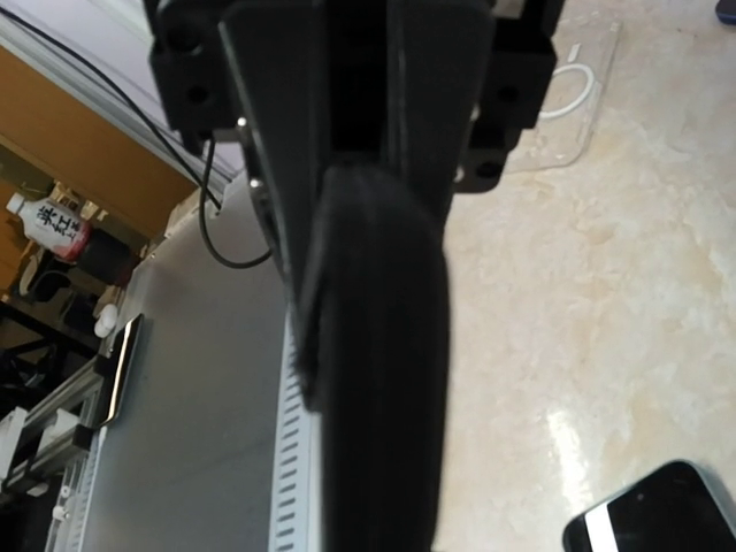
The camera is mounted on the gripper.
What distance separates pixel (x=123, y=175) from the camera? 1.57 metres
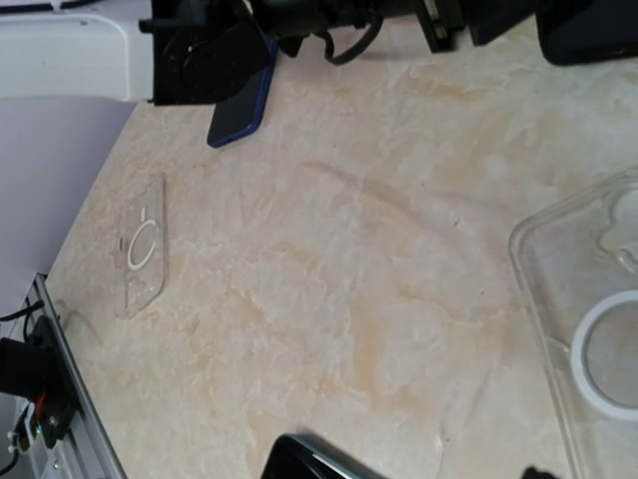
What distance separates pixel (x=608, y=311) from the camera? 0.20 metres
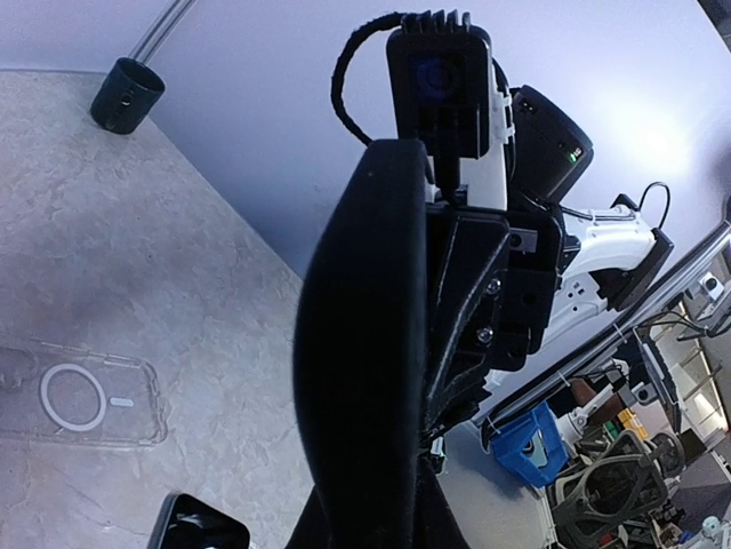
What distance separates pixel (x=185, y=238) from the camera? 0.48 metres
